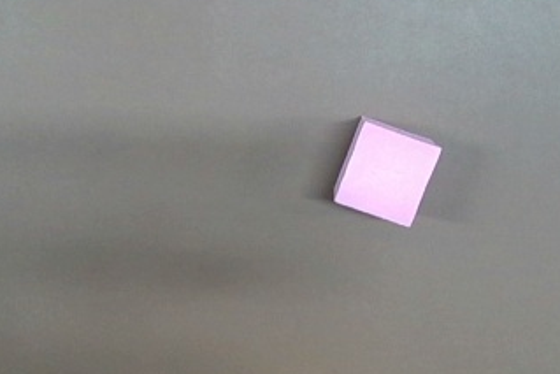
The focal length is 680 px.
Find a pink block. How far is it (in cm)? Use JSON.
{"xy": [388, 165], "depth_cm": 48.6}
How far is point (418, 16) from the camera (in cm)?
51.7
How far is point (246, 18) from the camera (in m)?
0.530
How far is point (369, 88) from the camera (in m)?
0.533
